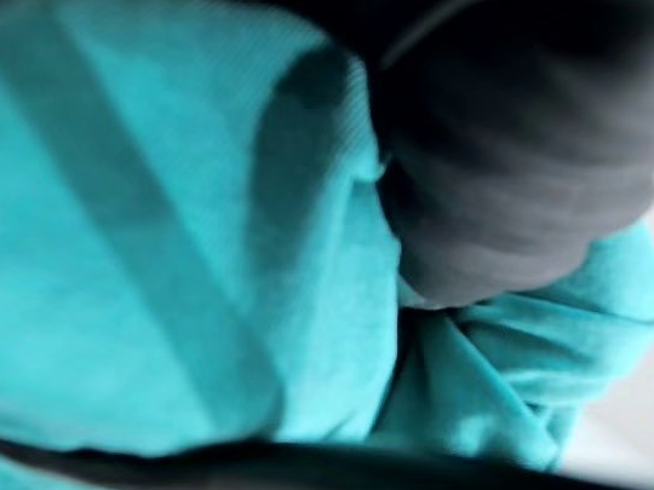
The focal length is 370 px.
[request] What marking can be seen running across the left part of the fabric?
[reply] A darker diagonal band runs down across it from the upper left.
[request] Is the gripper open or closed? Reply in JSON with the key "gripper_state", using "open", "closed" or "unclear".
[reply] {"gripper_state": "unclear"}
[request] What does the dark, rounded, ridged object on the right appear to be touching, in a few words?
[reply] Teal fabric
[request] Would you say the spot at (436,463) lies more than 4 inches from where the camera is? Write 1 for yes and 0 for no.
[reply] 0
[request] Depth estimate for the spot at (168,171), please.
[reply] 2.6 inches
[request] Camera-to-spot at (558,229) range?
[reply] 3.1 inches
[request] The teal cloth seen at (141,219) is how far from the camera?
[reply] 2.7 inches
